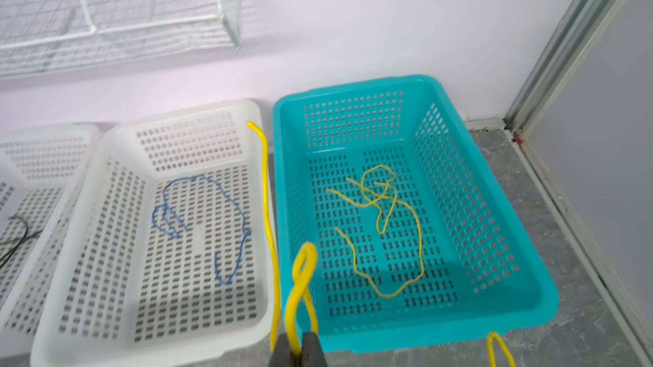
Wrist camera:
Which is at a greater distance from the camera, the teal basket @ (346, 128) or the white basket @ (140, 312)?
The teal basket is the more distant one.
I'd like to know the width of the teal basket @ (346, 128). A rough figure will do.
About 262 millimeters.
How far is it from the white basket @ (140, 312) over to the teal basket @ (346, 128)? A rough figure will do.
Roughly 414 millimeters.
